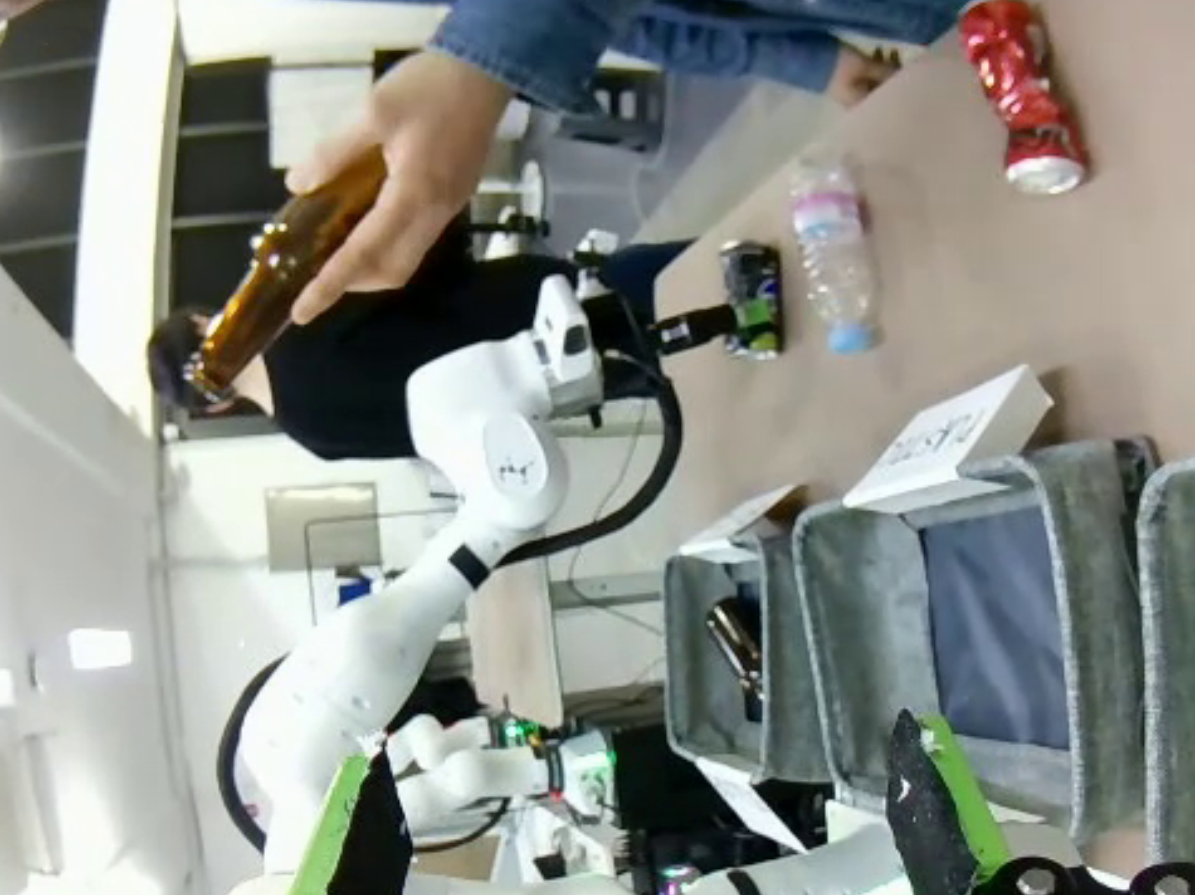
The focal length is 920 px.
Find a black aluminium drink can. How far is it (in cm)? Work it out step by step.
Location: (748, 262)
Endpoints: (748, 241), (755, 359)
Apparent size = √((755 − 748)² + (359 − 241)²) = 118 px
Physical size ≈ 11.6 cm
Depth = focal length × physical size / apparent size = 920 × 11.6 / 118 = 90.4 cm
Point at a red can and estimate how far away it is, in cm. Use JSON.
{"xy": [1000, 33], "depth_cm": 47.4}
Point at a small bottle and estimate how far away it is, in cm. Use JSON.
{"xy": [826, 204], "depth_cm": 71.1}
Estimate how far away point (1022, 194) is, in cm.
53.9
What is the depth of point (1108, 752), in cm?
43.1
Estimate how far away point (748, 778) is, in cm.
76.8
